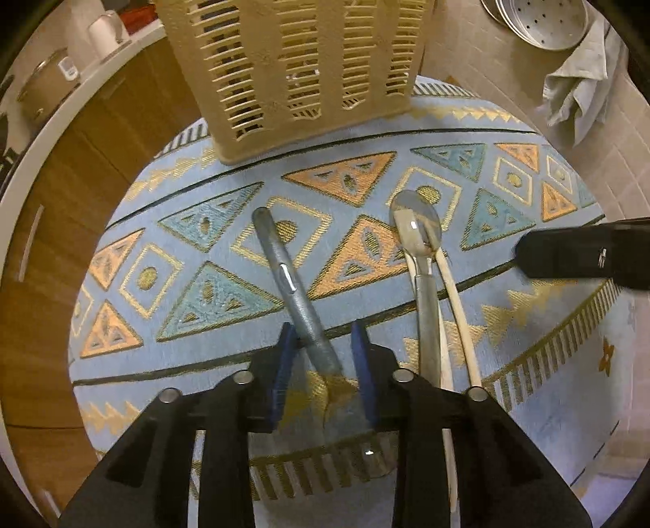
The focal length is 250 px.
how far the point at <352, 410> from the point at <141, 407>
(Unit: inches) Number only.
5.4
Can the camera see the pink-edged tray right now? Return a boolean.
False
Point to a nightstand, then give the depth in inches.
Not found.
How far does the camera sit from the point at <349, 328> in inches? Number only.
5.1
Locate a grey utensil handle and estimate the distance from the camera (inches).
<293, 293>, 5.4 in
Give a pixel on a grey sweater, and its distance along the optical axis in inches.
Not in the image.
